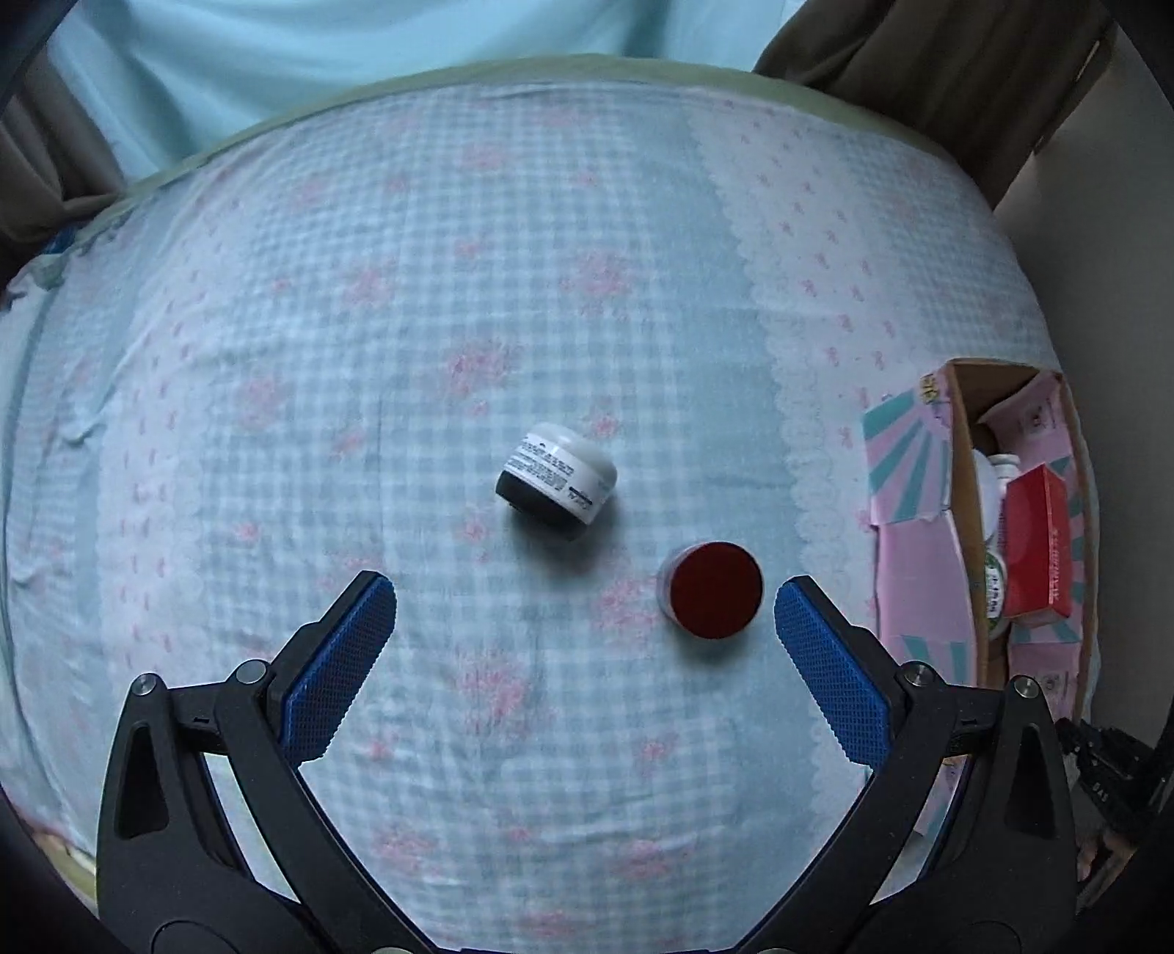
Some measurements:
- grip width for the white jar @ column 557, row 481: 5.0 centimetres
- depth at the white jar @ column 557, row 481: 20.7 centimetres
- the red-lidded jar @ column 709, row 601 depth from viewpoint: 20.9 centimetres
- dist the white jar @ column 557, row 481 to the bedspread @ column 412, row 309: 16.2 centimetres
